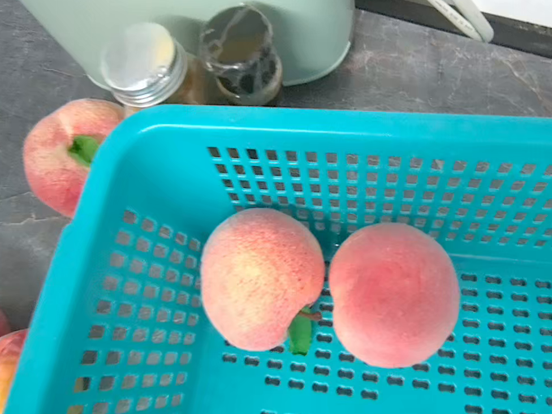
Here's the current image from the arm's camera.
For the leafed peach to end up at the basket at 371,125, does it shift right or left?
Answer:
right
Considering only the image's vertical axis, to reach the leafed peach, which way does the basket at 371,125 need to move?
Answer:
down
